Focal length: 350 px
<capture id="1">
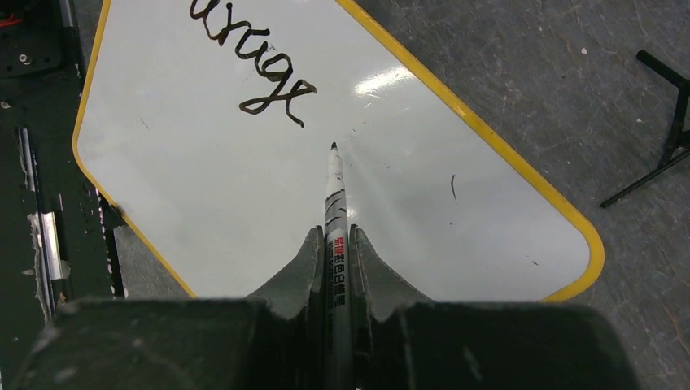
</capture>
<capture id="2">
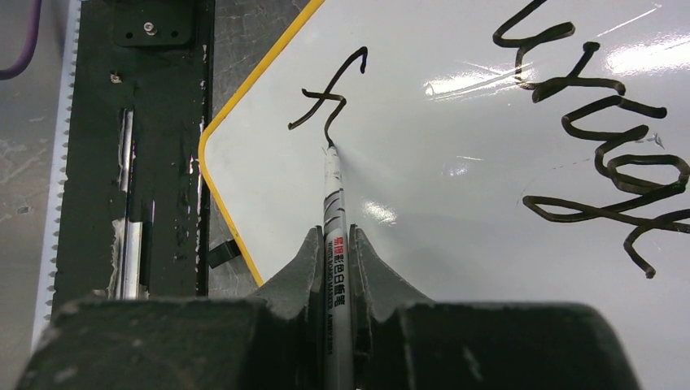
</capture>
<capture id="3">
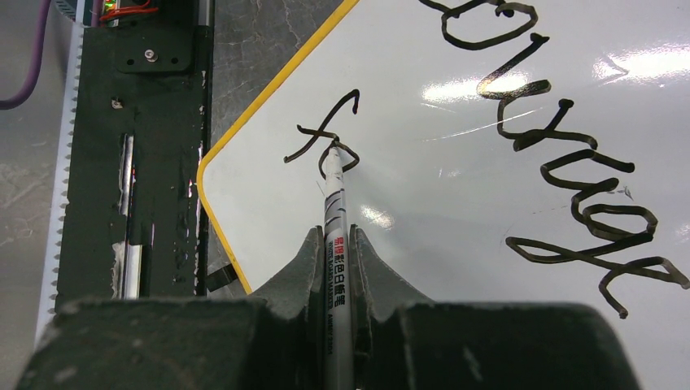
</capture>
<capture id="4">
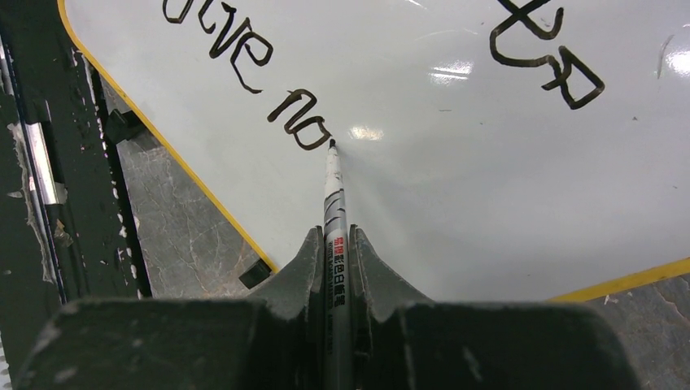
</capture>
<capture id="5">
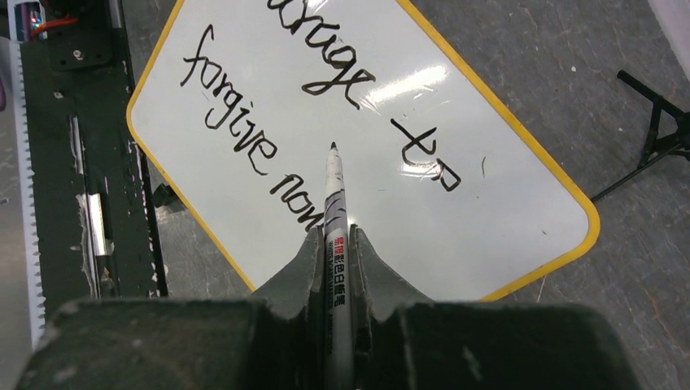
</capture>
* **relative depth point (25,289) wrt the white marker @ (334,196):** 20.5 cm
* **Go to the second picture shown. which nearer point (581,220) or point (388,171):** point (581,220)
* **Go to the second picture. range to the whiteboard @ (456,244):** 16.3 cm
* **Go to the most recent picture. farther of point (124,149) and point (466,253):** point (124,149)
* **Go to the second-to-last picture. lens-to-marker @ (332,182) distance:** 15.0 cm
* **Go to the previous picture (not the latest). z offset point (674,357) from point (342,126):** 11.4 cm
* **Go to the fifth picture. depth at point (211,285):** 37.6 cm
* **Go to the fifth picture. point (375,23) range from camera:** 23.5 cm
